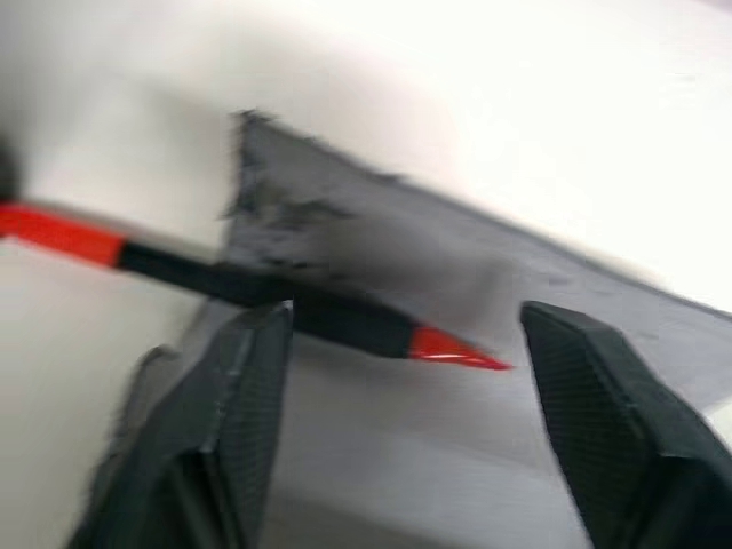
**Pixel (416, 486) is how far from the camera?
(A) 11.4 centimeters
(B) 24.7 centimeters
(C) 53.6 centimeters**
A

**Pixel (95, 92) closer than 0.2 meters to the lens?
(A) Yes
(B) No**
A

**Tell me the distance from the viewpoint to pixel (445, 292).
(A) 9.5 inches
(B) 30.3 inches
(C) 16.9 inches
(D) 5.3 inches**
D

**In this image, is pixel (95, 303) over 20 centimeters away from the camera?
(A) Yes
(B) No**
B

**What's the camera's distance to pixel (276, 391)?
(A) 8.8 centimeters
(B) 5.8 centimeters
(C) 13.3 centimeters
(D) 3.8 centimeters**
A

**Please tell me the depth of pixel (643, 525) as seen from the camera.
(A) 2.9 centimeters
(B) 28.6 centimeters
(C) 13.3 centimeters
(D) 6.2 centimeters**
D

